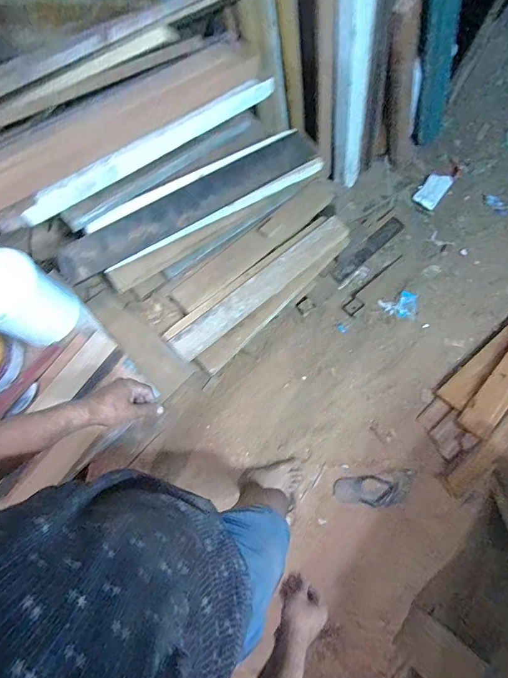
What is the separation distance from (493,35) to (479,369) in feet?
5.682

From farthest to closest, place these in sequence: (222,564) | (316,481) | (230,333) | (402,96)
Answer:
(402,96) → (316,481) → (230,333) → (222,564)

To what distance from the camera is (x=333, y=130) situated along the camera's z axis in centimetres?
132.1

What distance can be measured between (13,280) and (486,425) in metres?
1.575

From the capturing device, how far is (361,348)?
1.478 m

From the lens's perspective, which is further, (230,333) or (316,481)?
(316,481)

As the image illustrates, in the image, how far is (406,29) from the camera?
3.792ft

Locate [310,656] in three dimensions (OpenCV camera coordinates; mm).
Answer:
(202, 1131, 1247)

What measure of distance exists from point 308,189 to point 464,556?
1.349m

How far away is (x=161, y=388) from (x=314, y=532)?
2.761 feet

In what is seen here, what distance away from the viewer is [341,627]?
1.248 metres

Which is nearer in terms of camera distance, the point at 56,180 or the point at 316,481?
the point at 56,180

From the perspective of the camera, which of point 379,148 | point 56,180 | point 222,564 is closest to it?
point 222,564

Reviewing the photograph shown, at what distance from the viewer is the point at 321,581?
4.073ft

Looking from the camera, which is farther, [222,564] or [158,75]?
[158,75]

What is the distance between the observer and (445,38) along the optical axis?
1.414 meters

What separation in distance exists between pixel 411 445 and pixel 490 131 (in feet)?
5.825

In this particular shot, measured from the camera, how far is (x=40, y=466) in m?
0.826

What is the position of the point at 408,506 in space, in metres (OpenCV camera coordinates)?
(0.573, 0.621, 1.294)

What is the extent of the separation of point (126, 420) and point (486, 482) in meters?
1.356

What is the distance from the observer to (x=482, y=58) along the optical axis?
1840mm

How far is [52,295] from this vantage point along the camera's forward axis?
922 millimetres

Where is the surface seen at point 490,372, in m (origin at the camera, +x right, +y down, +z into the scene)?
(0.941, 0.131, 1.384)
